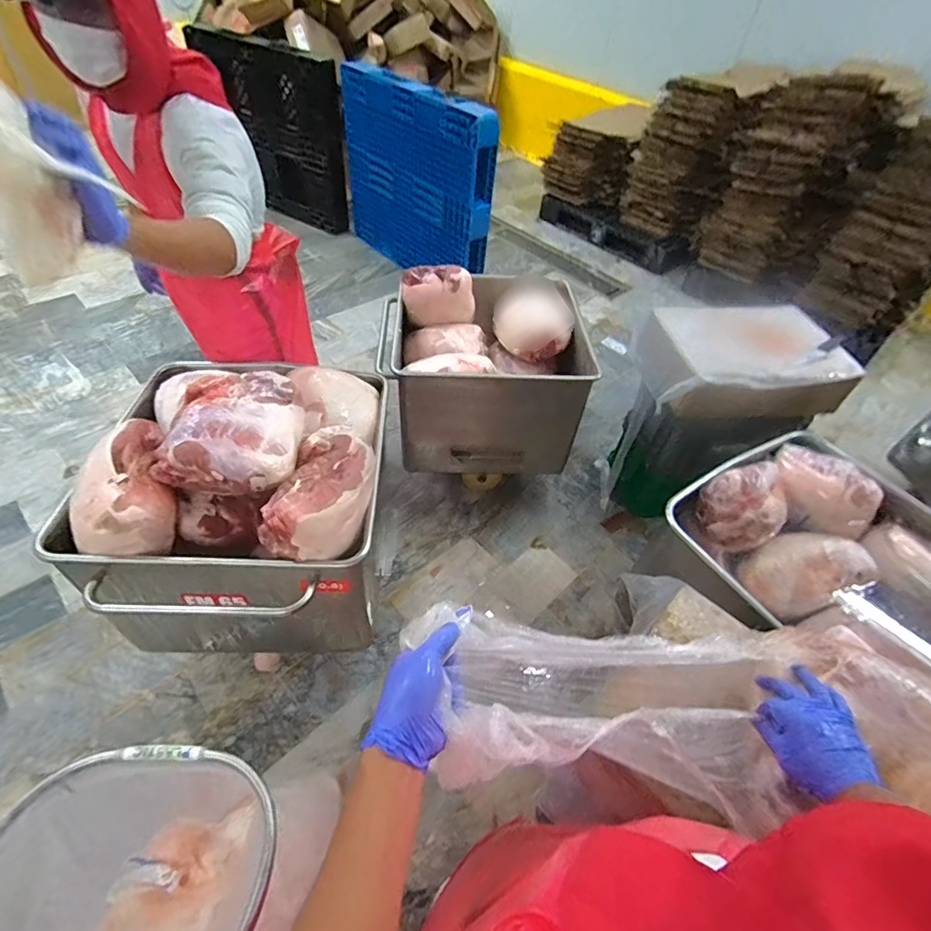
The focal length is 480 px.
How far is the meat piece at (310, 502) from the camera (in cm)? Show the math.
Edge pixels: (357, 436), (278, 559)
True size: about 31.8 cm
Apparent size = sqrt((357 - 278)^2 + (559 - 436)^2) = 146 px
Depth = focal length * true size / apparent size = 480 * 31.8 / 146 = 104.5 cm
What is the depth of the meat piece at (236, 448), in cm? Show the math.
Edge pixels: (160, 445), (297, 458)
True size: about 29.6 cm
Apparent size = sqrt((297 - 160)^2 + (458 - 445)^2) = 138 px
Depth = focal length * true size / apparent size = 480 * 29.6 / 138 = 103.0 cm
